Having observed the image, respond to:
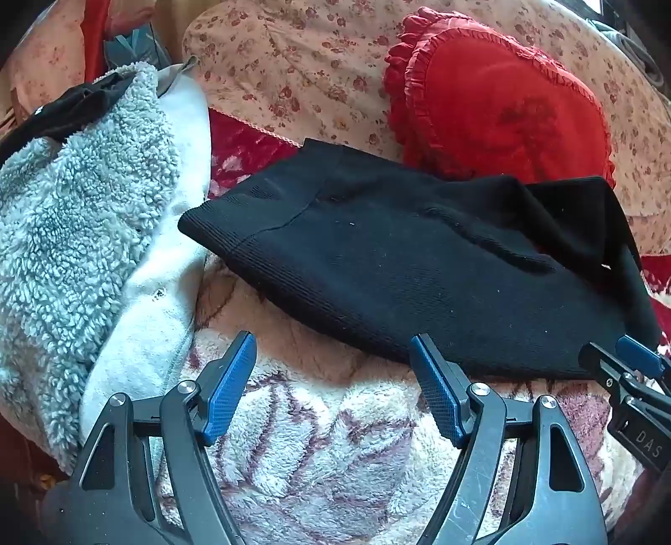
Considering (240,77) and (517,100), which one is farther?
(240,77)

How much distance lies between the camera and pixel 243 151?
29.4 centimetres

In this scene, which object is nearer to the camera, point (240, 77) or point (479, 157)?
point (479, 157)

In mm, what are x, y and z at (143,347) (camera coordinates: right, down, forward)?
(-120, 46, 128)

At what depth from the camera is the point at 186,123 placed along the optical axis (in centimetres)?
23.6

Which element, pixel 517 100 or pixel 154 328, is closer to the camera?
pixel 154 328

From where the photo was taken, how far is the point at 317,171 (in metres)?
0.259

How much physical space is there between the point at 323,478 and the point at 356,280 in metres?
0.112

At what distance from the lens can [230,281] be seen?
0.183 m

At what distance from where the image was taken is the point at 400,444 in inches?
4.33

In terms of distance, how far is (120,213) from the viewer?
158 millimetres

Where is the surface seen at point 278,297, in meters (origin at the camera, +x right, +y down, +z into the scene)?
(-0.030, 0.012, 0.142)

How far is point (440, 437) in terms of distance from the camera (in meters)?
0.113

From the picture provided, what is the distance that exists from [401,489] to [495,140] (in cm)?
37.4

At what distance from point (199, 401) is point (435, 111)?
36.9 centimetres

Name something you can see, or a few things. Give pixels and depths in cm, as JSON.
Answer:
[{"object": "fleecy patterned blanket", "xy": [318, 440], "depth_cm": 11.4}, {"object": "red heart-shaped frilled pillow", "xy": [494, 101], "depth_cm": 22.6}, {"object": "floral bedcover", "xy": [293, 55], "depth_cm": 35.9}]

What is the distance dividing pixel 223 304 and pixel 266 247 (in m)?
0.054

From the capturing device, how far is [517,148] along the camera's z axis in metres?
0.248
